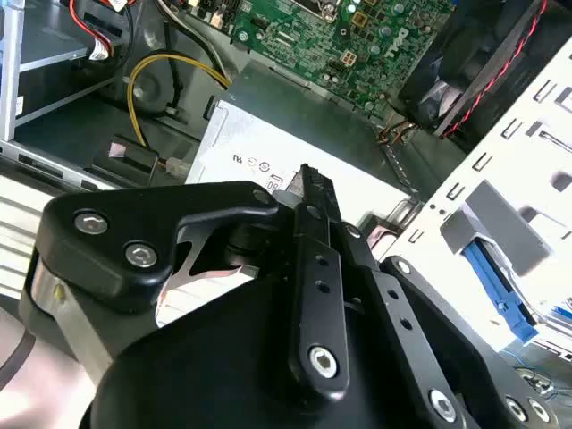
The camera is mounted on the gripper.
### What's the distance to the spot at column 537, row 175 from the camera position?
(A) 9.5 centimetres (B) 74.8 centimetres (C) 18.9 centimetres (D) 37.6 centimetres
(D)

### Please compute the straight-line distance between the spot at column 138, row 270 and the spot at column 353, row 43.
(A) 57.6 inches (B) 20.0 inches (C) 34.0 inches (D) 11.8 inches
(D)

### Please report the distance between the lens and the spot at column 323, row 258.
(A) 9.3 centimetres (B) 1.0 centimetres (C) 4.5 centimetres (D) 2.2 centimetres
(A)

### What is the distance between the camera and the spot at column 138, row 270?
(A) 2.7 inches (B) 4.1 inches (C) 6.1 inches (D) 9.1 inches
(A)

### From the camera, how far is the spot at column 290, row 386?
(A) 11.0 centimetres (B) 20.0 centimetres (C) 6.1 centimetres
(C)

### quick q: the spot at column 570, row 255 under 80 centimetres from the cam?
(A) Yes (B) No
(A)

